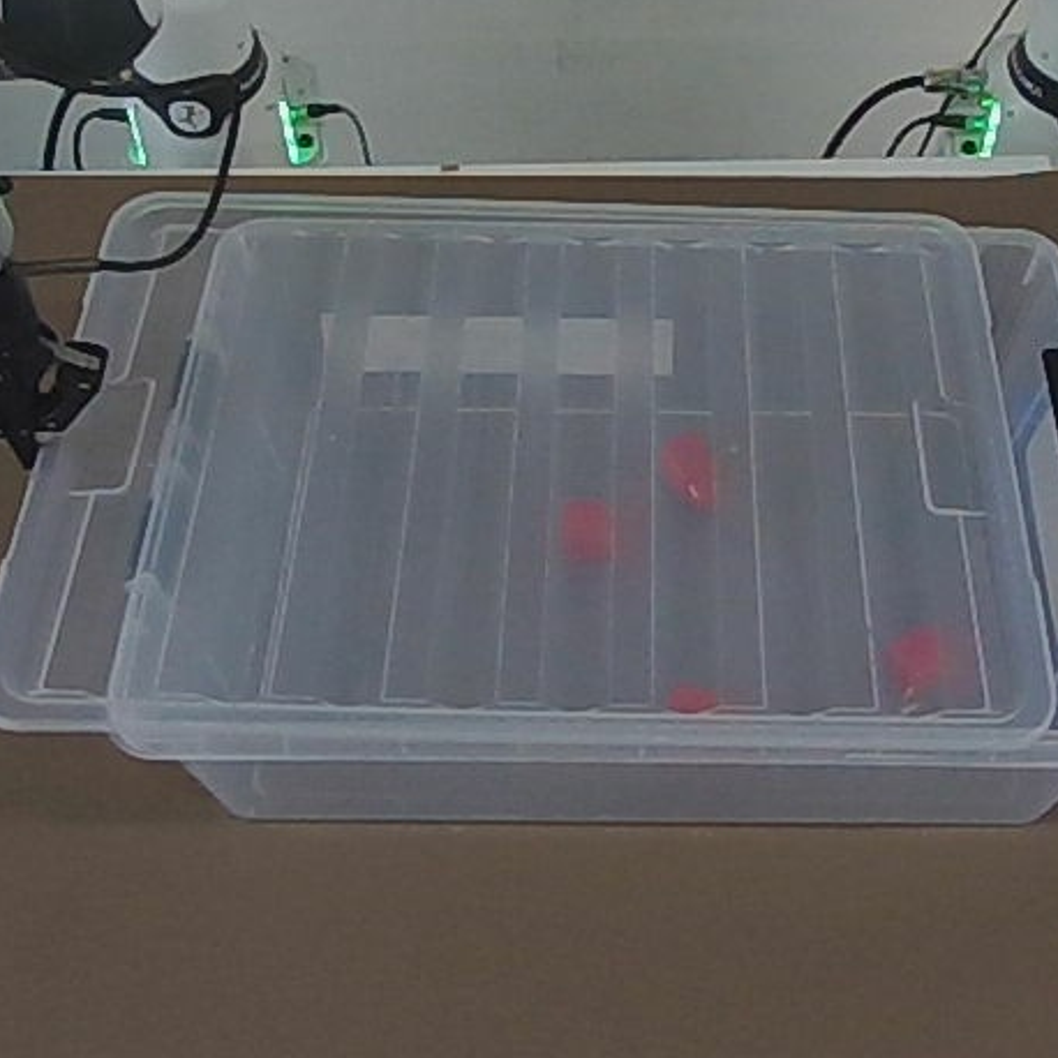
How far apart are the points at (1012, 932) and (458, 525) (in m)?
0.421
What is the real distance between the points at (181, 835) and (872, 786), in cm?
44.2
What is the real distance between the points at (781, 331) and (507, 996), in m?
0.444
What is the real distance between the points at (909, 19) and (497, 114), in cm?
57.6
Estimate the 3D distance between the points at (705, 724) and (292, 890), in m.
0.305
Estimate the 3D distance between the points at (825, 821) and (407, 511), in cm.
33.4
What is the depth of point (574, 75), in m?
1.948
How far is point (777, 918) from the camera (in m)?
0.875
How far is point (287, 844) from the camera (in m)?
0.896
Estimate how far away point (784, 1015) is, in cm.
84.2
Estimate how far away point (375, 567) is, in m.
0.807
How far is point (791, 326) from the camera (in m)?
0.923
